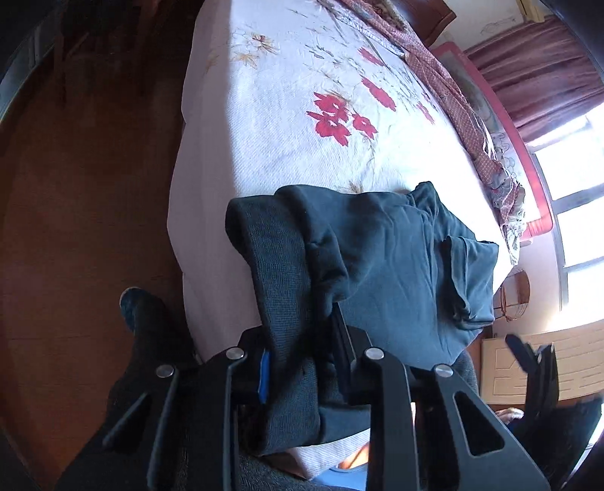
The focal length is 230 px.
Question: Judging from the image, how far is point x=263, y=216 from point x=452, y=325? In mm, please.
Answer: 325

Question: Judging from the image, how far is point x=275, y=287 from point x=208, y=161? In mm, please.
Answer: 129

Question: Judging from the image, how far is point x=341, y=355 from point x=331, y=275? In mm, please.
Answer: 48

